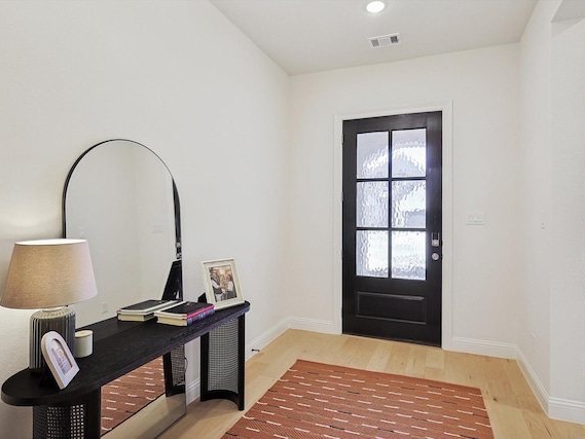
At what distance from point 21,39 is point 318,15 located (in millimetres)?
1916

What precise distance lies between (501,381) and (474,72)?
2519mm

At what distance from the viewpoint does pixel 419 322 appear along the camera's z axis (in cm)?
338

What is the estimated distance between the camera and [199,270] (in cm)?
250

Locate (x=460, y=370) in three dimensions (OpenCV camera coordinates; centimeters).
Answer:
(131, 118, 283)

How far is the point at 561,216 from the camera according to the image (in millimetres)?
2092

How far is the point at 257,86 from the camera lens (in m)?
3.22

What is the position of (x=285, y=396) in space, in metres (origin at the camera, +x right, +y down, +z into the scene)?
(-0.05, 1.17, 2.43)

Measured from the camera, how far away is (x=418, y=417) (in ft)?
7.12

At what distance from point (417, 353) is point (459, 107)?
219cm

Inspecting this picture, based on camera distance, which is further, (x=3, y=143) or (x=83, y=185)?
(x=83, y=185)

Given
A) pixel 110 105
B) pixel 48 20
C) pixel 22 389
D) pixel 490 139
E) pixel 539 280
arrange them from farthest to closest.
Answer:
pixel 490 139
pixel 539 280
pixel 110 105
pixel 48 20
pixel 22 389

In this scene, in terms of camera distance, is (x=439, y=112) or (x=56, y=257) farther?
(x=439, y=112)

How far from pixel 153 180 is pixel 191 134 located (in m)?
0.49

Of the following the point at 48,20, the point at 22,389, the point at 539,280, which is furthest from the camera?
the point at 539,280

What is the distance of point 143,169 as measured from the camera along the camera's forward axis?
2018 millimetres

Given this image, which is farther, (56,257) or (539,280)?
(539,280)

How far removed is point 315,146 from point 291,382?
223 centimetres

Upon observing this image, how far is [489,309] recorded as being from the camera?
3.13m

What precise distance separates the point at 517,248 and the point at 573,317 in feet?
3.31

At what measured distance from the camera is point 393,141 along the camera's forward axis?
343 cm

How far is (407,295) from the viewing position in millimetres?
3419

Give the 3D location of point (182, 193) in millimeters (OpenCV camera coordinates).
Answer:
(-692, -162, 2330)
